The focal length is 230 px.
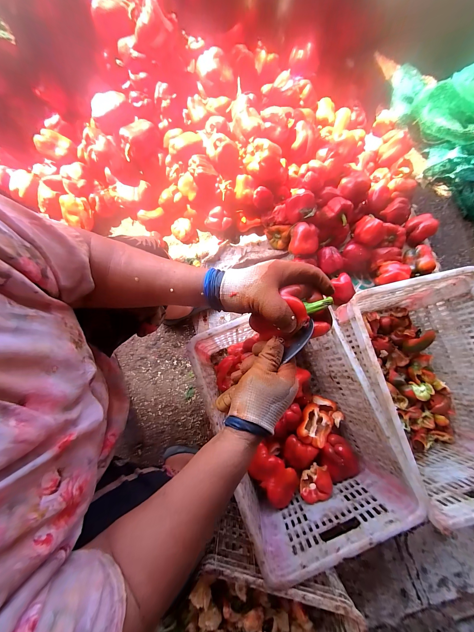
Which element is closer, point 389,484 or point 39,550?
point 39,550

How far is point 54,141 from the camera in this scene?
31.86 inches

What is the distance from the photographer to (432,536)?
2.202ft

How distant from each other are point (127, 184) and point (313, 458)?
3.542ft

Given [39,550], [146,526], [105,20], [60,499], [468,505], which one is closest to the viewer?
[39,550]

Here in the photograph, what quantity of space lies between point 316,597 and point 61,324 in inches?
25.39

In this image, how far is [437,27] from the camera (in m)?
0.995

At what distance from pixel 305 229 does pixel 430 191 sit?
25.15 inches

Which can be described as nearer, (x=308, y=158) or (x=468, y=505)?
(x=468, y=505)

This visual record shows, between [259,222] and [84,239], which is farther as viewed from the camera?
[259,222]

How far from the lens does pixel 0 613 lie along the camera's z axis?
0.448 ft

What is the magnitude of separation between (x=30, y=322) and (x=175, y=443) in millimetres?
653

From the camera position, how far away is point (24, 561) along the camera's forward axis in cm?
15.9

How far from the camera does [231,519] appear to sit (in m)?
0.590

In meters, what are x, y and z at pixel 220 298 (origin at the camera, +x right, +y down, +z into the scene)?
(-0.021, -0.023, 0.301)

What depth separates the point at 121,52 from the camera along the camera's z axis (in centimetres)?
74.9

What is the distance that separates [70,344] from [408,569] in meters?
1.072

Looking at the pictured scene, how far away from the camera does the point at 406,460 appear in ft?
1.483

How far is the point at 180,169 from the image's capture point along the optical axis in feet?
2.627

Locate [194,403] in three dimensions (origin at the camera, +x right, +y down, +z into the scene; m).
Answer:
(-0.142, 0.294, 0.758)

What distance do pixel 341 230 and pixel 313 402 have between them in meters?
0.584

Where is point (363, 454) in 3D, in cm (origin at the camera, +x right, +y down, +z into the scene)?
(35.7, 39.2, 63.0)

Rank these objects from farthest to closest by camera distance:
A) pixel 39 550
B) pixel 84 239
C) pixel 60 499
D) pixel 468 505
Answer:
1. pixel 468 505
2. pixel 84 239
3. pixel 60 499
4. pixel 39 550
